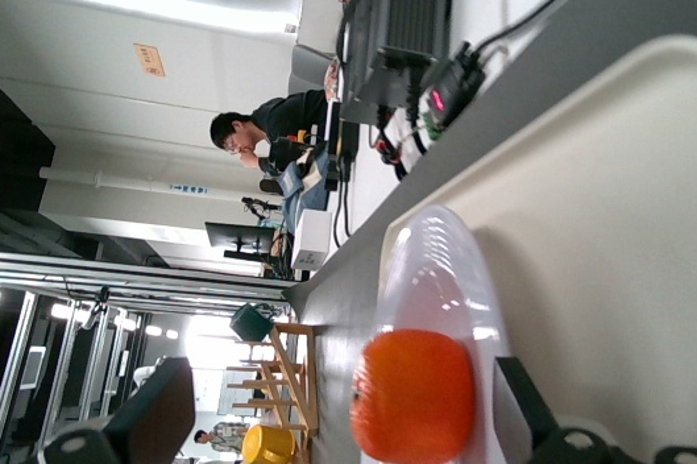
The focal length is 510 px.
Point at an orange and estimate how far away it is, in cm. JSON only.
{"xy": [411, 409], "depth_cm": 24.8}
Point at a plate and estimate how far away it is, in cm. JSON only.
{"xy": [438, 290], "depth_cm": 33.8}
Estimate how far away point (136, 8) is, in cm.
328.9
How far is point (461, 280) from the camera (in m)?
0.297
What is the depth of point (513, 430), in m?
0.126
